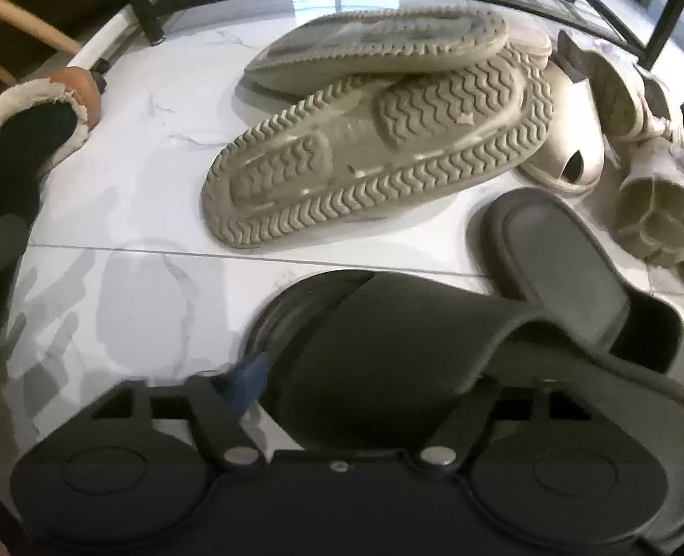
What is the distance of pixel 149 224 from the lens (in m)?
0.249

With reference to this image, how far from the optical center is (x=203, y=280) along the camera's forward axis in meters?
0.229

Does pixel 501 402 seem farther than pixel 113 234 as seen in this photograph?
No

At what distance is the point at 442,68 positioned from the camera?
0.163 metres

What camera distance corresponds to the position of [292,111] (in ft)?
0.700

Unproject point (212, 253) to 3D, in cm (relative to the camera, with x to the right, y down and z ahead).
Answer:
(-9.6, -1.8, 23.6)

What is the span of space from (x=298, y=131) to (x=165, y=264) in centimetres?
14.1

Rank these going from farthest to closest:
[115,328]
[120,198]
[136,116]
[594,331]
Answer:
[136,116] → [120,198] → [115,328] → [594,331]

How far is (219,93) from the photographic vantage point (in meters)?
0.300

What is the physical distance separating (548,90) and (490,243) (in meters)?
0.116

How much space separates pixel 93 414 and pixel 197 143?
0.909ft

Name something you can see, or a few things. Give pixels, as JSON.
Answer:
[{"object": "dark slide sandal", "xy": [384, 344]}]

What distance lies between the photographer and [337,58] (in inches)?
7.62

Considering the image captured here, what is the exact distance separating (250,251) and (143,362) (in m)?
0.116

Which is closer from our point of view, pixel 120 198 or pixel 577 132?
pixel 577 132

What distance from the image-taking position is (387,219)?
0.237 meters

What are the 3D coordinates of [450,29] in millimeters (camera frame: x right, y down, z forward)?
(67, -152, 157)

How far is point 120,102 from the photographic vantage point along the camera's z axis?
31.9cm
